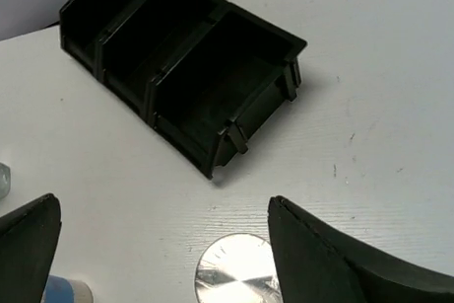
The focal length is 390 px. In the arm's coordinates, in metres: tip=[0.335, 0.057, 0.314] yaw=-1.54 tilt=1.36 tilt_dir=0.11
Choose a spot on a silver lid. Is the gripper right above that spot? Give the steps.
Silver lid: at (237, 292)
Where the gripper would land: (249, 269)
Offset right in the image ≈ -0.009 m
Offset up in the image ≈ -0.015 m
Image right, in the arm's axes = (cos(yaw), sin(yaw)) = (cos(-1.54), sin(-1.54)) = (0.031, -1.000)
Image up, in the arm's axes = (-sin(yaw), cos(yaw)) = (1.000, 0.031)
Move = offset right × image right + offset up × image up = -0.009 × (0.031, -1.000) + (-0.015) × (1.000, 0.031) = (-0.015, 0.009) m
Target = tip + move = (0.335, 0.057) + (-0.015, 0.009) = (0.320, 0.066) m
Distance to move = √((-0.015)² + 0.009²) = 0.017 m
Lined up (within 0.02 m)? 0.017 < 0.02, so yes
